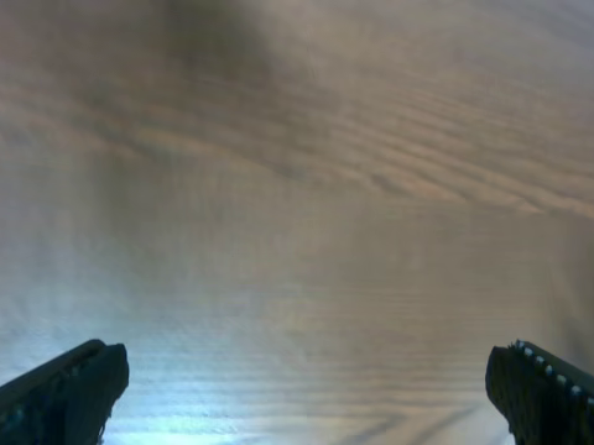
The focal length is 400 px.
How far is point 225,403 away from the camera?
0.267 m

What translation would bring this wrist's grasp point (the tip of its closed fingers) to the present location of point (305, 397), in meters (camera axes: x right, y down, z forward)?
(0.004, 0.092, 0.193)

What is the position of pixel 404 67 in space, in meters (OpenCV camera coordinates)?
(0.090, -0.130, 0.334)

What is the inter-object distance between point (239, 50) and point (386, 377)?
0.269 metres

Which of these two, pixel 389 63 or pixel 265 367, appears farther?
pixel 389 63

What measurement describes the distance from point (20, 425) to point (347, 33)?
12.53 inches

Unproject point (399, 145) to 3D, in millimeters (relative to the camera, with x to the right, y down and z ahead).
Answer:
(84, -64, 329)

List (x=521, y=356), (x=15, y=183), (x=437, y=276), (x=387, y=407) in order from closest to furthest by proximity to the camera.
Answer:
1. (x=521, y=356)
2. (x=15, y=183)
3. (x=387, y=407)
4. (x=437, y=276)

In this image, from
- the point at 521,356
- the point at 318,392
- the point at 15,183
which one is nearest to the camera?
the point at 521,356

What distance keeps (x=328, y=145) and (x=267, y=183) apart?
5.7 centimetres

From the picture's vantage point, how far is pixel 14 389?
0.070 meters

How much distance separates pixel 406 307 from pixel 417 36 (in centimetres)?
23.0

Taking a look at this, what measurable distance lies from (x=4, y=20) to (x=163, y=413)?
248mm

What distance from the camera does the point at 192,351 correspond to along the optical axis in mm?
261

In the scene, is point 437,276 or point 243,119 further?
point 437,276

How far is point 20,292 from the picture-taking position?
22.7cm

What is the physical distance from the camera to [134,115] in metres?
0.253

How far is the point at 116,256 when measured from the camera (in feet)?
0.809

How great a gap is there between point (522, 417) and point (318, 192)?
226 mm

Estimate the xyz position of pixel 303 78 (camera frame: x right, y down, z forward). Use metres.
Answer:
(0.005, -0.107, 0.298)

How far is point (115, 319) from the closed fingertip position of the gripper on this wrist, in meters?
0.188

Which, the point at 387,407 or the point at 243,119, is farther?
the point at 387,407

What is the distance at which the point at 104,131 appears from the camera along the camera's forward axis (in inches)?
9.72

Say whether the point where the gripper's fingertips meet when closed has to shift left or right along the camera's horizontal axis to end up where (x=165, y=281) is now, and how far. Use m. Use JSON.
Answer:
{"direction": "left", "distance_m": 0.085}

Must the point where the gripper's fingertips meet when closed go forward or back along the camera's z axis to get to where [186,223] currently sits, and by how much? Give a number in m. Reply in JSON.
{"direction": "forward", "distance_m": 0.168}

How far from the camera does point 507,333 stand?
367mm

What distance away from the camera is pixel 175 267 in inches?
10.20
